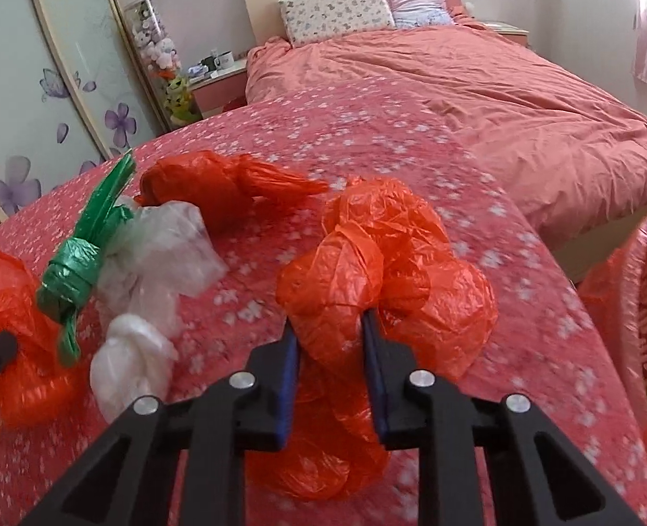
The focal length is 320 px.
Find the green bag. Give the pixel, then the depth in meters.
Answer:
(73, 276), 0.133 meters

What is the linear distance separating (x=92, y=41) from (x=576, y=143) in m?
2.333

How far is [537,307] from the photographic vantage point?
13.1 cm

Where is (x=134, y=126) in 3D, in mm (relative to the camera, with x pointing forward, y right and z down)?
(1718, -1268, -883)

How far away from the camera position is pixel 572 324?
0.393 ft

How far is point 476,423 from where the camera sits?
6.5 cm

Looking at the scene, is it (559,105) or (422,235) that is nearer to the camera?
(422,235)

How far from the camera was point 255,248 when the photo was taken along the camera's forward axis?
0.641 feet

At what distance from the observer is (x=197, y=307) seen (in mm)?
175

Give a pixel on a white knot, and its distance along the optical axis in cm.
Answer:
[131, 370], 12.3 cm

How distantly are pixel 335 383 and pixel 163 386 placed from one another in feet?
0.286

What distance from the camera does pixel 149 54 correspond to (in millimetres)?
1565

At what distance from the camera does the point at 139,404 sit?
6.4 cm

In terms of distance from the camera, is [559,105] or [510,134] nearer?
[510,134]

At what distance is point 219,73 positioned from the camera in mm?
1687

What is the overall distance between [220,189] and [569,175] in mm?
668

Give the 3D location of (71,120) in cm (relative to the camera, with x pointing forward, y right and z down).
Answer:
(111.8, -128.8, -68.7)

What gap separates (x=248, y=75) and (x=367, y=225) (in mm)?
1865

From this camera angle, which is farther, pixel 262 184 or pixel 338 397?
pixel 262 184

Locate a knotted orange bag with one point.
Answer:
(385, 276)

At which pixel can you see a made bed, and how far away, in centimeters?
(515, 98), 79.1 centimeters
